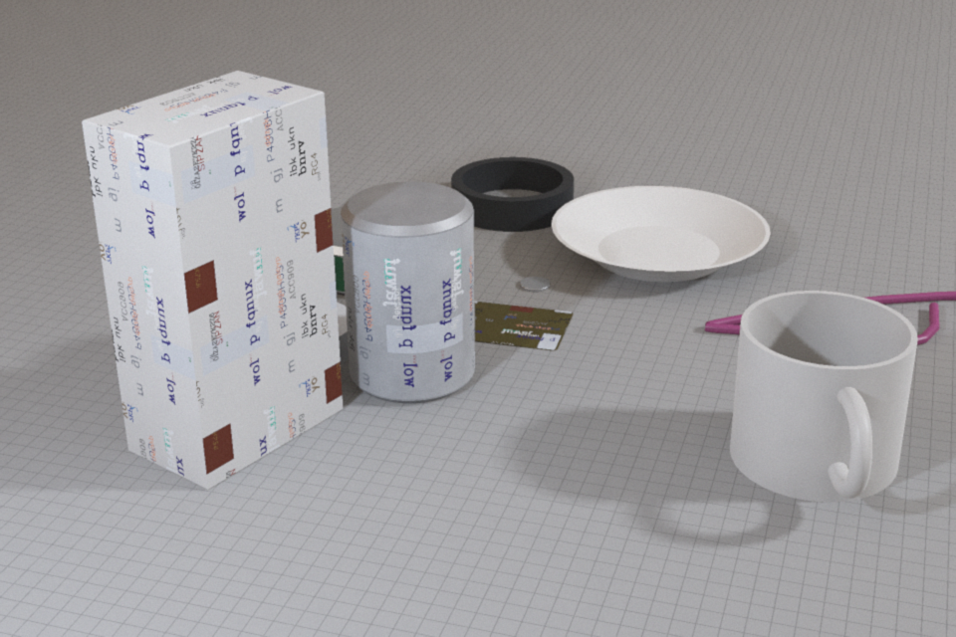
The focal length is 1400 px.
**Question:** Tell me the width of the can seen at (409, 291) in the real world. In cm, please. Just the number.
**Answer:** 7.1

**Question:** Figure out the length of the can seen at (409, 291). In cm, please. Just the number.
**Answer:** 12.6

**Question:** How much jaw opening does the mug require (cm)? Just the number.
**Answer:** 8.5

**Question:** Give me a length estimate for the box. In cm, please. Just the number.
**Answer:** 20.0

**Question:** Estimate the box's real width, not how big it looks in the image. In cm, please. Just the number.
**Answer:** 11.9

